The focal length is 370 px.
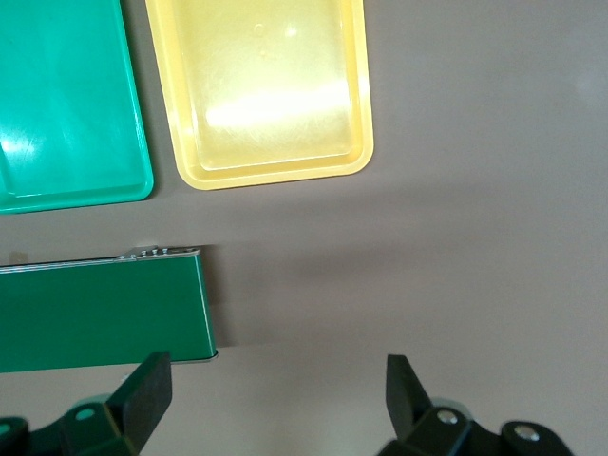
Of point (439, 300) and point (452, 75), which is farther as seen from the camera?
point (439, 300)

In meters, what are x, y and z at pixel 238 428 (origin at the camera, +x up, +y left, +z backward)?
(-0.338, 0.115, -0.620)

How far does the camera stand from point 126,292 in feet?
1.625

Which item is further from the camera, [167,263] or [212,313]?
[212,313]

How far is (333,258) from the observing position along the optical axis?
546 mm

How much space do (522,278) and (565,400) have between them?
0.749 ft

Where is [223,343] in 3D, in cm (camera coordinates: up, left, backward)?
(-18.1, 13.2, -58.4)

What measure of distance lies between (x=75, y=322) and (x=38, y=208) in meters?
0.172

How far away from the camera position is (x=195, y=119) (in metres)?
0.506

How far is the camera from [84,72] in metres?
0.496

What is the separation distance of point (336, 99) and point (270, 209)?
178mm

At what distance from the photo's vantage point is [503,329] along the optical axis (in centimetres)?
56.3

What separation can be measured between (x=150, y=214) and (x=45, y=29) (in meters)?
0.276

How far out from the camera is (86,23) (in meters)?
0.482

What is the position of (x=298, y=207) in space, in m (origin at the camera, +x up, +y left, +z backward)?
(0.032, 0.011, -0.529)

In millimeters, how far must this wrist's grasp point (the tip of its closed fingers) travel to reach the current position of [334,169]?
363

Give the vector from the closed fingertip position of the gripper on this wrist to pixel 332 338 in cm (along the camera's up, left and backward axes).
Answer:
(-11.1, -5.2, -41.2)

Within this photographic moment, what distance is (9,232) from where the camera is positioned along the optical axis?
55.3 centimetres

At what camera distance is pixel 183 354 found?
51.3 centimetres

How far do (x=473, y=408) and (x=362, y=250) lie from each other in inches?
13.01

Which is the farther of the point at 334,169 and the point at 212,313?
the point at 212,313

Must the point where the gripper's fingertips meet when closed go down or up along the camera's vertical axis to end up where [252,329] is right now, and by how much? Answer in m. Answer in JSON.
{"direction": "down", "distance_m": 0.096}

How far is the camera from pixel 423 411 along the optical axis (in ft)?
0.367

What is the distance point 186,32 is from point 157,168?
0.186m

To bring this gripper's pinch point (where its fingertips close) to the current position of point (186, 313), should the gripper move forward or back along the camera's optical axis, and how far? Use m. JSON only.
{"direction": "forward", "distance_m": 0.338}
